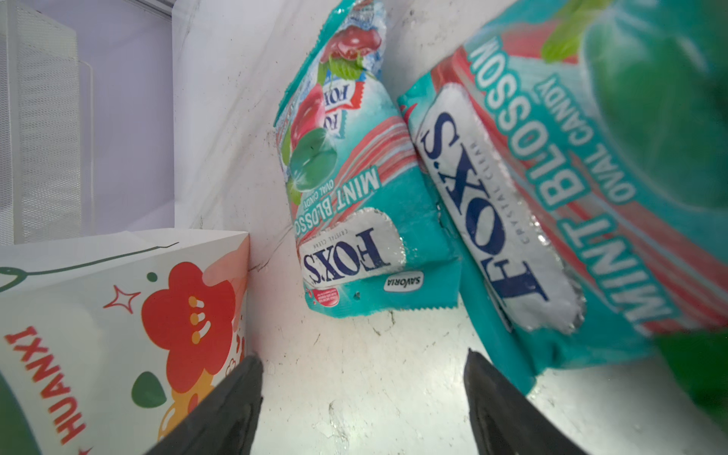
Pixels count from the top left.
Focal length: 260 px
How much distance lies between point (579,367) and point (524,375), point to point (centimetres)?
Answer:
About 1.9 cm.
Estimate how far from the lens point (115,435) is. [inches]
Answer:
Somewhere near 5.6 in.
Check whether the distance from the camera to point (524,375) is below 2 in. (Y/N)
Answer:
N
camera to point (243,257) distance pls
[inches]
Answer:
10.6 in or so.
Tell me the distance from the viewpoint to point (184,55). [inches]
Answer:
I'd estimate 18.5 in.
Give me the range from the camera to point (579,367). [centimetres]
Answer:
About 9.1 cm from the camera.
